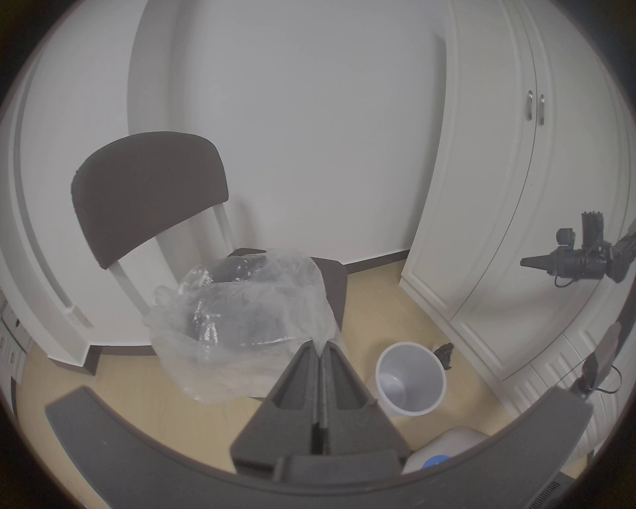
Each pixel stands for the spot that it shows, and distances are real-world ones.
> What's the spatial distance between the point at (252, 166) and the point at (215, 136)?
7.0 inches.
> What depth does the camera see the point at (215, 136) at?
18.8 inches.
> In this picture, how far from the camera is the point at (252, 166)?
23.2 inches.
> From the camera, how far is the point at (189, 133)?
17.0 inches.
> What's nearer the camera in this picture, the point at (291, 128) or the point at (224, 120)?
The point at (224, 120).
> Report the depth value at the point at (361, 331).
30.6 inches.
